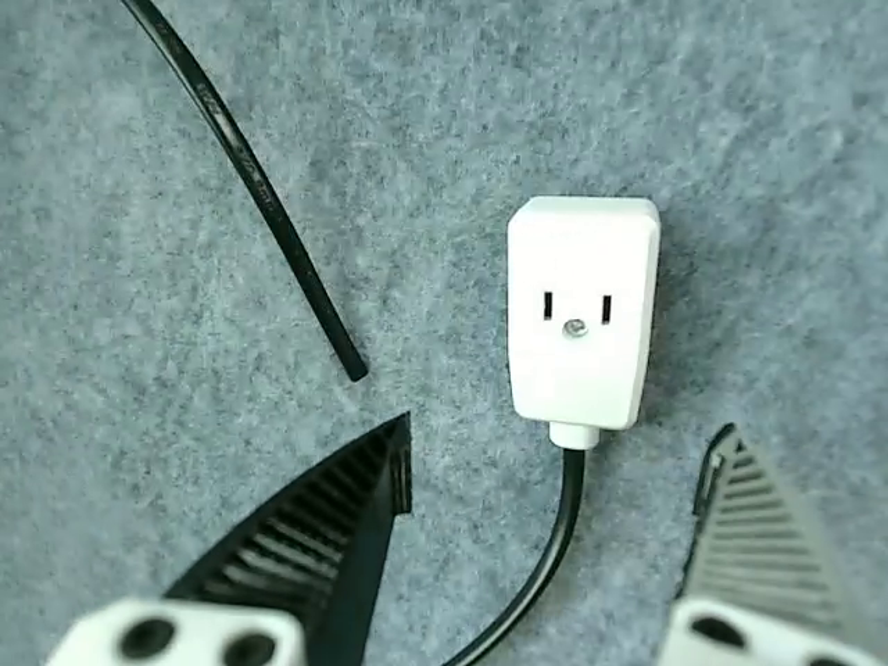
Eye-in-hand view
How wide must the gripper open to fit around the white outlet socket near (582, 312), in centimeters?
approximately 2.8 cm

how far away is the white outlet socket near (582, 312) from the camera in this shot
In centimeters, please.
approximately 12.6 cm

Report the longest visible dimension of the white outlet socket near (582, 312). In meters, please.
approximately 0.055 m

